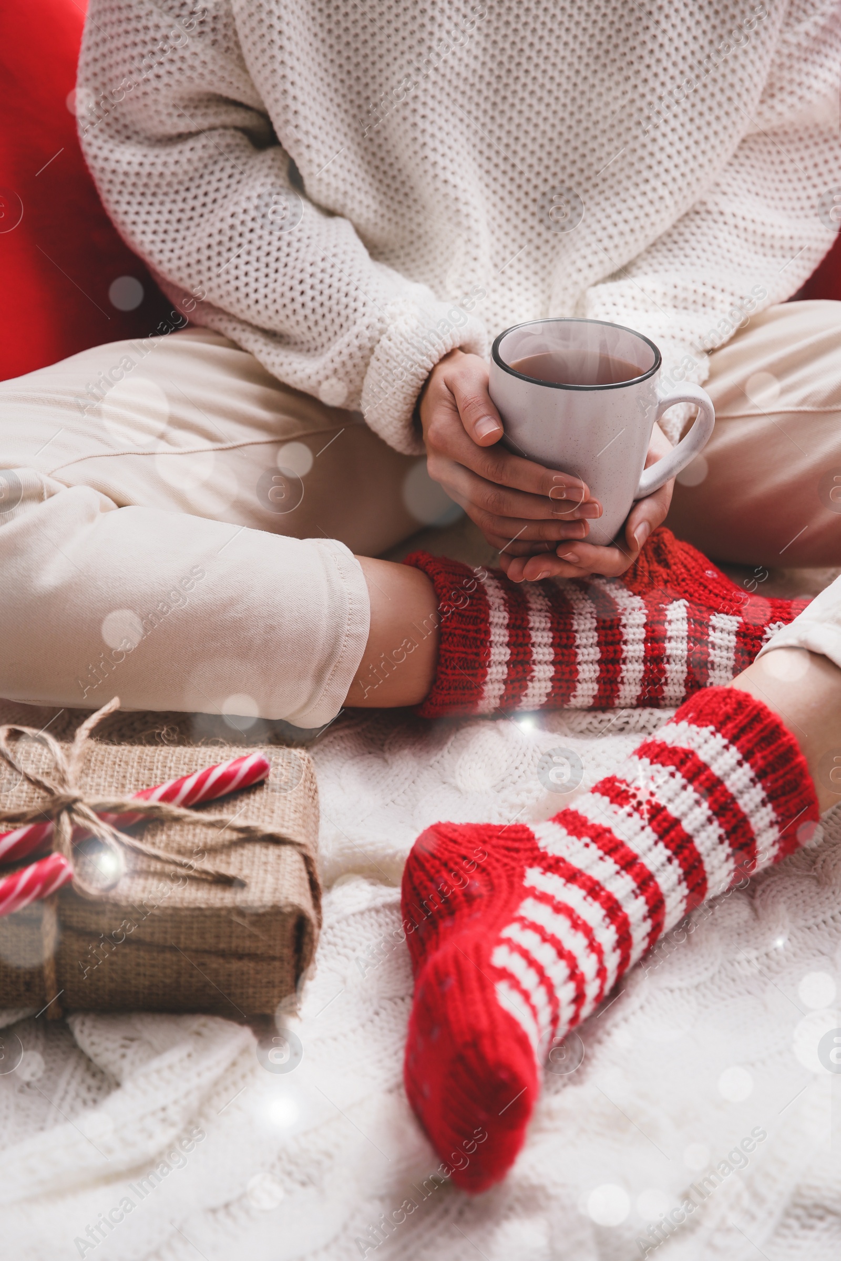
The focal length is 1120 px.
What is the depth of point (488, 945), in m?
0.46
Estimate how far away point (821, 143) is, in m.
0.75
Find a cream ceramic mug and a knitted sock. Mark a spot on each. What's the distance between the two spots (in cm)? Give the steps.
Cream ceramic mug: at (592, 407), depth: about 52.6 cm
Knitted sock: at (576, 911), depth: about 47.9 cm
Gap in the image plane: about 22.6 cm
Depth gap = 52.6 - 47.9 = 4.7 cm
Total distance = sqrt(gap in the image plane^2 + depth gap^2) = sqrt(22.6^2 + 4.7^2) = 23.1 cm
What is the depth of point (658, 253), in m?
0.72
